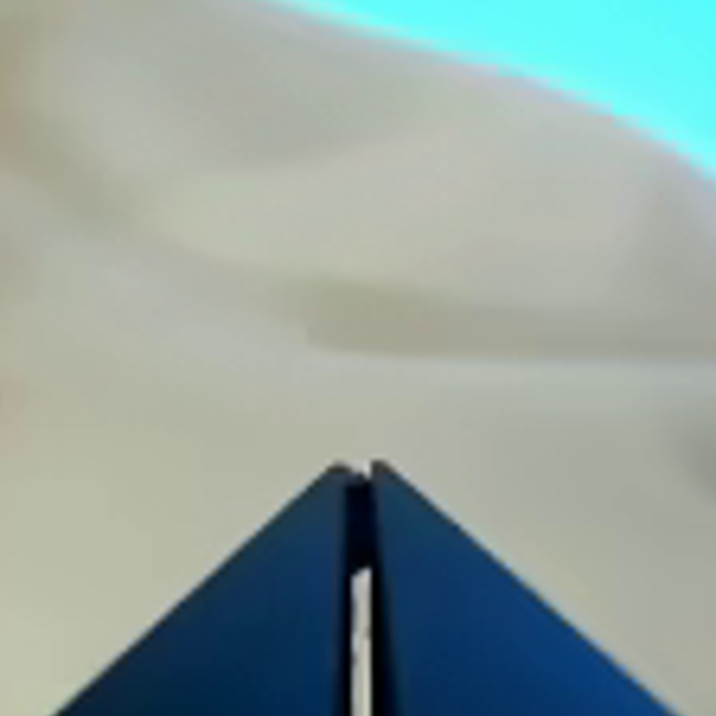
The spot at pixel (137, 265) appears at a camera distance of 30.5cm.
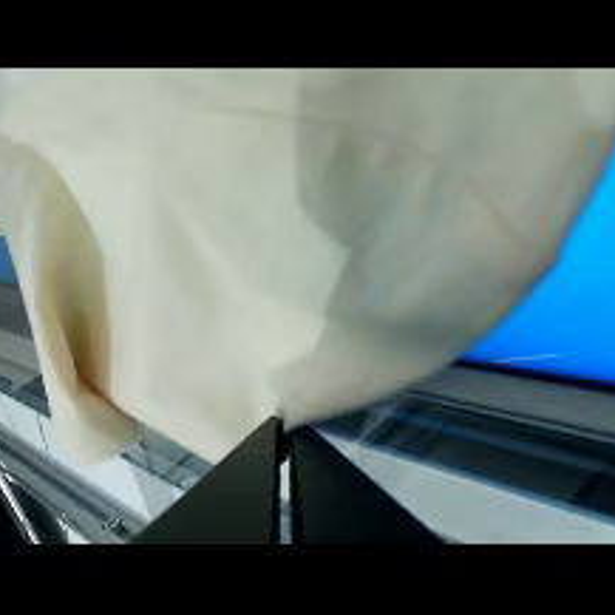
The spot at pixel (403, 522) appears at a camera distance of 10.8cm.
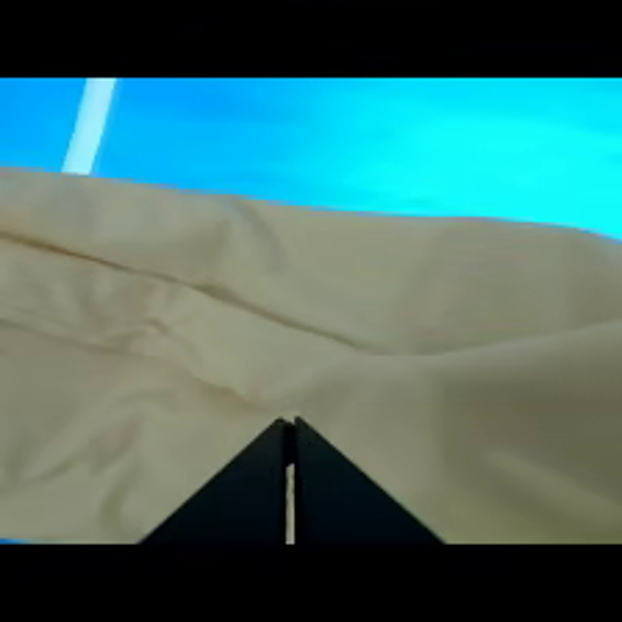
The spot at pixel (373, 273) appears at a camera distance of 27.8cm.
